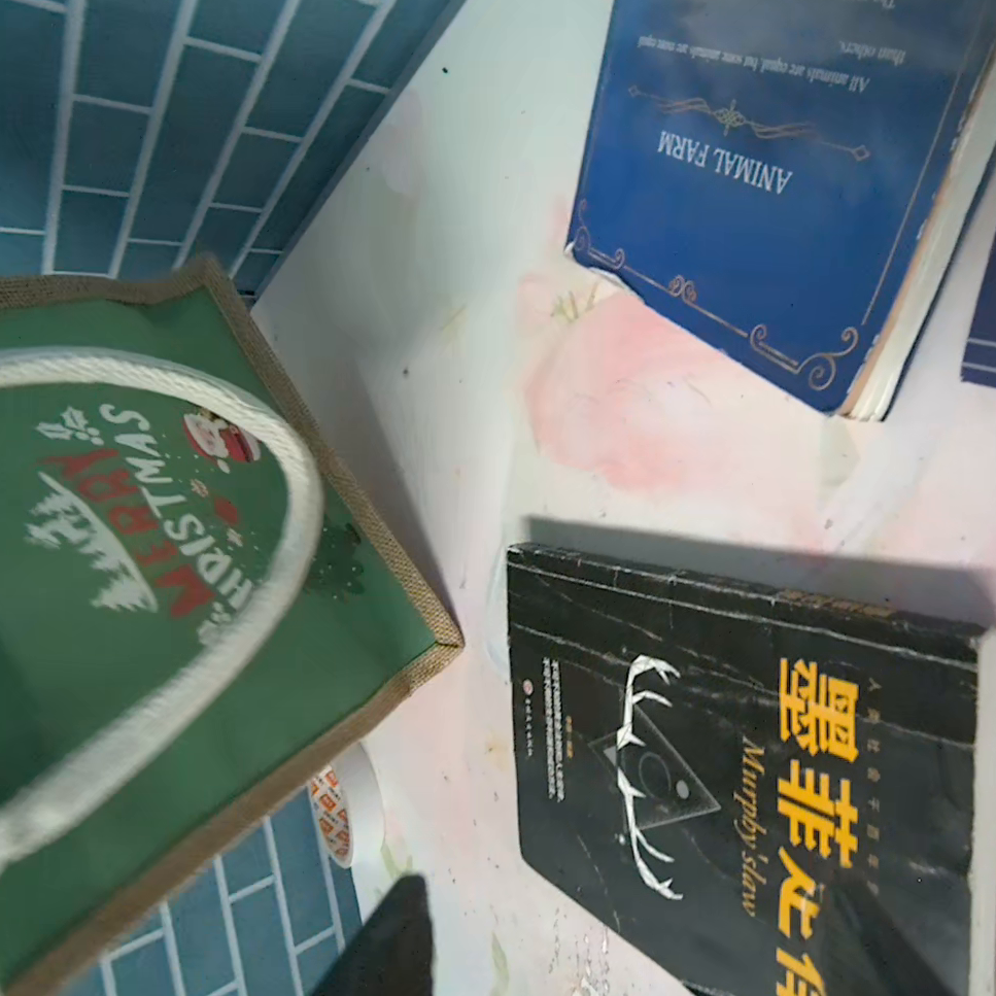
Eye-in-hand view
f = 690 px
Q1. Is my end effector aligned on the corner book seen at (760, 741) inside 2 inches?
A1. No

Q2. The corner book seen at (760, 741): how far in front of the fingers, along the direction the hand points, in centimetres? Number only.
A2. 10.9

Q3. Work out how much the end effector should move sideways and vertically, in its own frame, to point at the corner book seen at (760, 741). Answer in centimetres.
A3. right: 5.0, then down: 8.2

